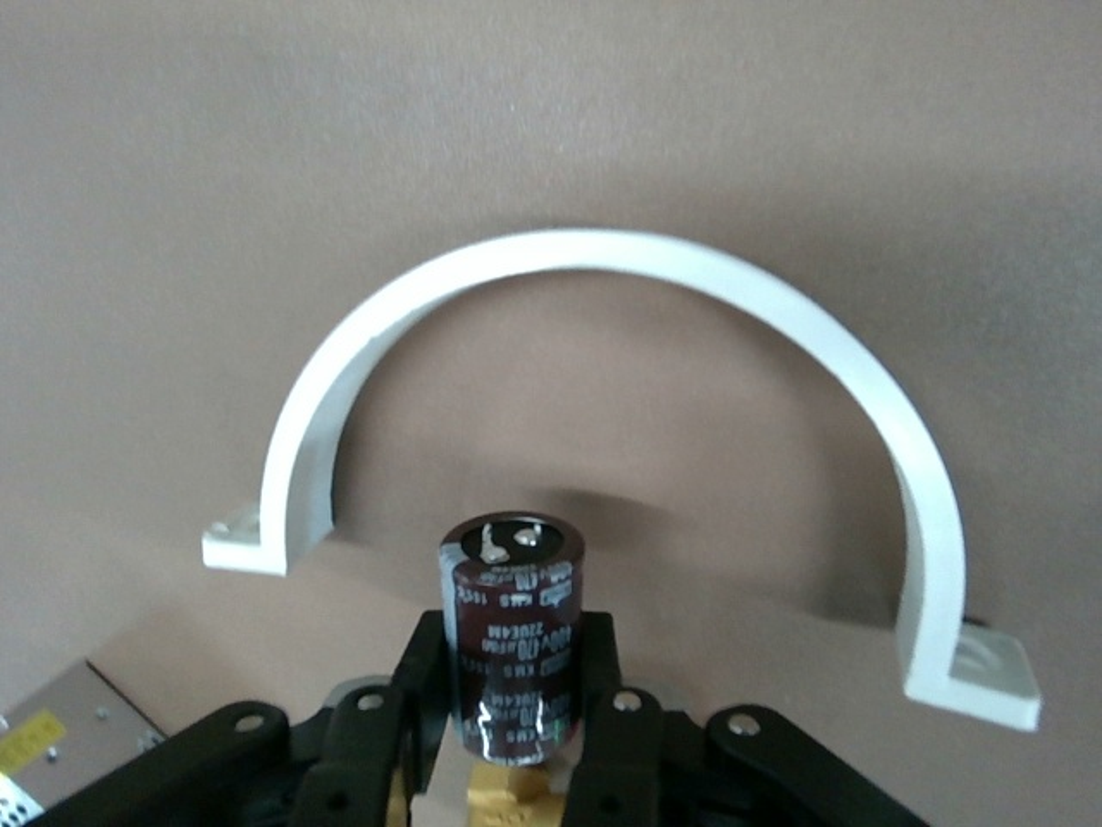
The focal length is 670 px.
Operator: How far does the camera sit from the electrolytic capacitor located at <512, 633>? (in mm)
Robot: Around 130mm.
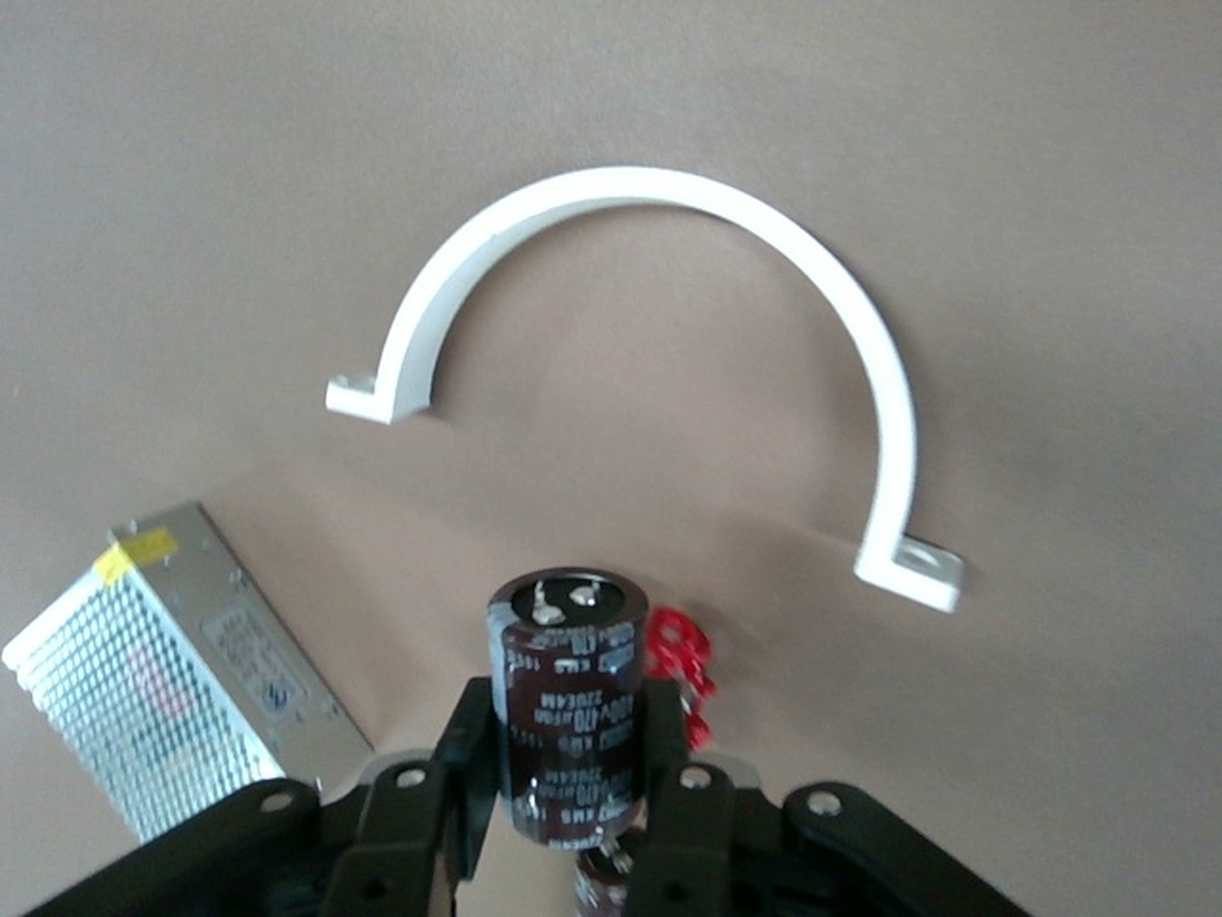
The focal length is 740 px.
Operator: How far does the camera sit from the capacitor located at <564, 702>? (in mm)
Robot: Around 130mm.
